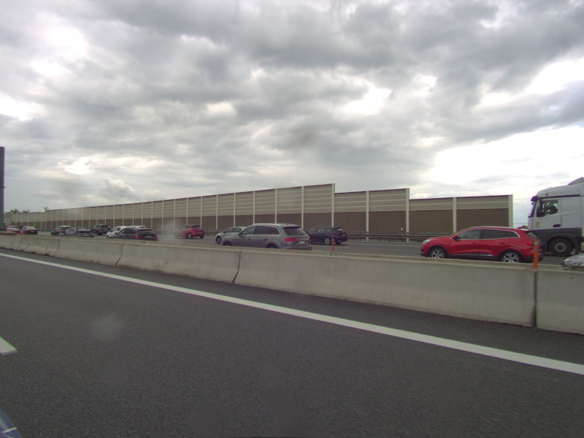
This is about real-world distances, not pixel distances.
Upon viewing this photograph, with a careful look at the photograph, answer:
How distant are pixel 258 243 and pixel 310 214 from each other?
24661 mm

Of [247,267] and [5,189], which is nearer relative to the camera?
[247,267]

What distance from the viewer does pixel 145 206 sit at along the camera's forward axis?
222 feet

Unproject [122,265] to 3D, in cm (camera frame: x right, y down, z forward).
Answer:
(-588, 157, 1227)

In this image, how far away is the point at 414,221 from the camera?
111 feet

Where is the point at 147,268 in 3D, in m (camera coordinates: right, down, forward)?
(-4.59, 1.53, 11.27)

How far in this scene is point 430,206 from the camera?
33301mm

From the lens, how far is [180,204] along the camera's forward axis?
59.1 metres

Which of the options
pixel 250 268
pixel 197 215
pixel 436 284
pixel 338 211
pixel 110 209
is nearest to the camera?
pixel 436 284

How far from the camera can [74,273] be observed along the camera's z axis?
1120cm

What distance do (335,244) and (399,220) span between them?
24152mm

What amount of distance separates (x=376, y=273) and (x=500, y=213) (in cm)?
2733

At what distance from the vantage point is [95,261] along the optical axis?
44.4 feet

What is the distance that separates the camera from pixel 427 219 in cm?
3321

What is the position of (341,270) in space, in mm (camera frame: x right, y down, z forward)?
(973, 985, 7250)

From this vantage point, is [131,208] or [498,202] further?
[131,208]

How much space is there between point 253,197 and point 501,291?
42466mm

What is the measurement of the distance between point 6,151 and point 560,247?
130 feet

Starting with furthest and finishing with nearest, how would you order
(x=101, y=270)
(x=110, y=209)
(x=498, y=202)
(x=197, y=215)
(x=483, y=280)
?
(x=110, y=209), (x=197, y=215), (x=498, y=202), (x=101, y=270), (x=483, y=280)

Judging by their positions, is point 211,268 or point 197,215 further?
point 197,215

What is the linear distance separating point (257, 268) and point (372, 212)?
2942cm

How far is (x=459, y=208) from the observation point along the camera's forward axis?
31.8 metres

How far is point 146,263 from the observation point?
37.7ft
